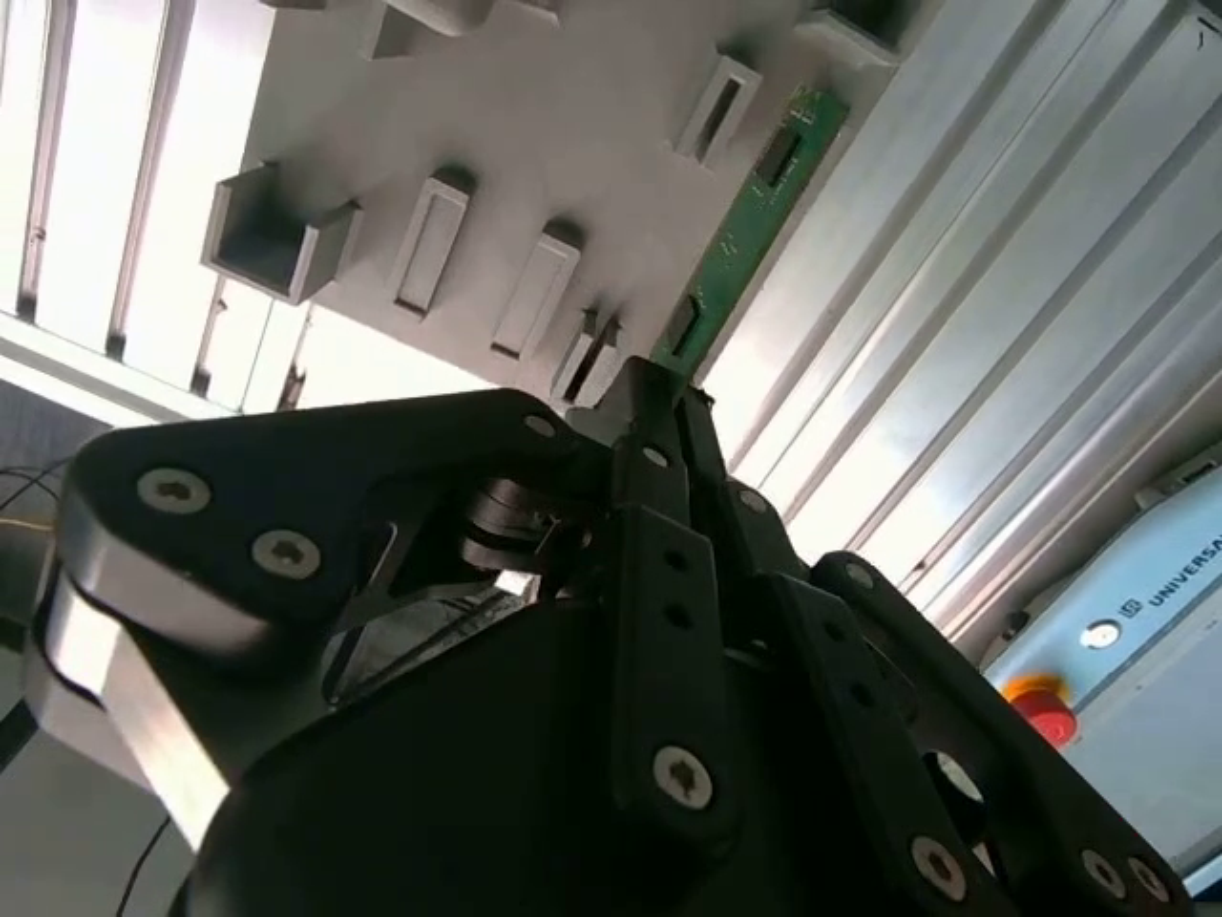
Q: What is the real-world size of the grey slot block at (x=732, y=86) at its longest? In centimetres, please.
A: Estimated 3.4 centimetres.
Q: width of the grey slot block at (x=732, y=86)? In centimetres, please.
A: Around 1.6 centimetres across.
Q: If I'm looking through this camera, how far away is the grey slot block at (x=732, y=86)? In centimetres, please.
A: Depth: 25.9 centimetres.
